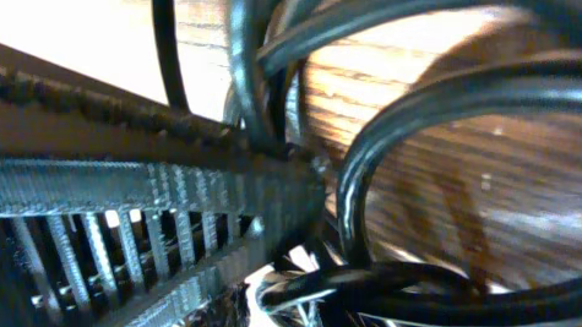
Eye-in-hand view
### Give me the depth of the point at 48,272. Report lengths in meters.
0.062 m from the camera.

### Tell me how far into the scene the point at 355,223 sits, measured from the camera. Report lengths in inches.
Depth: 3.2 in.

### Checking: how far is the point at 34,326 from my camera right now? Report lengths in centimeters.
Somewhere near 6.4 cm.

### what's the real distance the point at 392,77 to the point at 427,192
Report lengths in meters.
Roughly 0.023 m in a straight line.

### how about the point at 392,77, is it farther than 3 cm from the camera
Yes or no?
Yes

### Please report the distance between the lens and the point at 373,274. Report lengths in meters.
The camera is 0.077 m from the point at 373,274.

